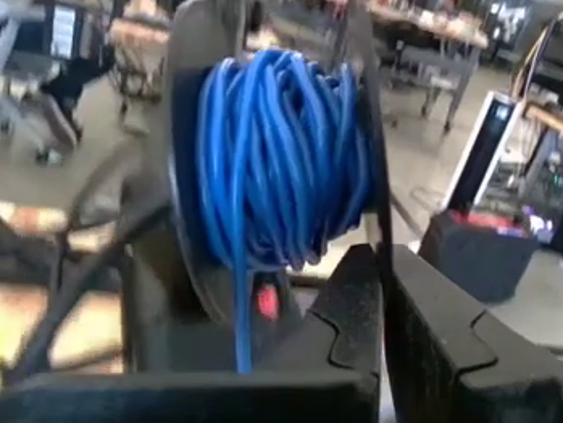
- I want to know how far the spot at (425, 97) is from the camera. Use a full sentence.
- The range from the camera to the spot at (425, 97) is 210.2 in.
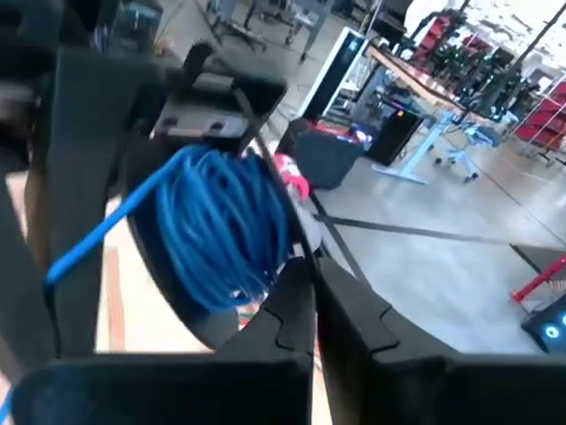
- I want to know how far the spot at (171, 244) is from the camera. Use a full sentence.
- The range from the camera to the spot at (171, 244) is 4.3 in.
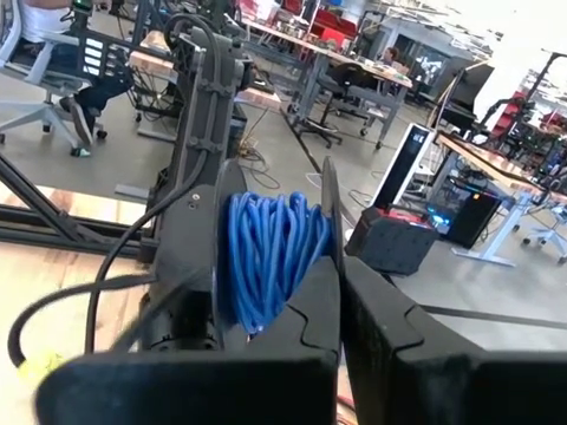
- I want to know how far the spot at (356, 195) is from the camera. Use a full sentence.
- The range from the camera to the spot at (356, 195) is 144.8 in.
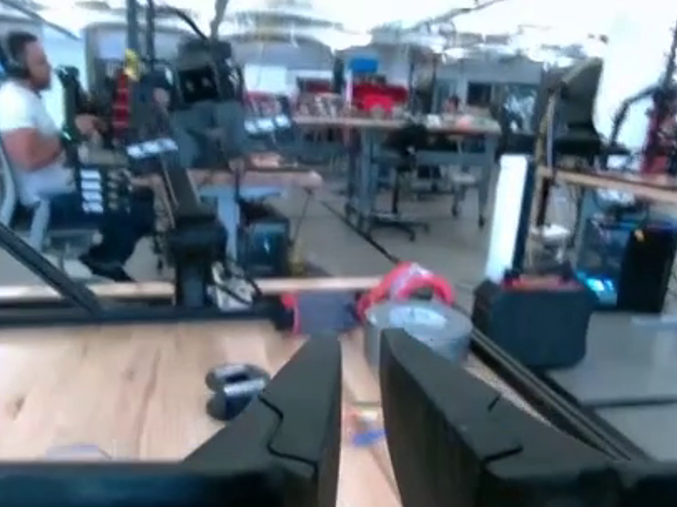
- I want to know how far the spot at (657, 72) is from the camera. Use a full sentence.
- The range from the camera to the spot at (657, 72) is 157.4 in.
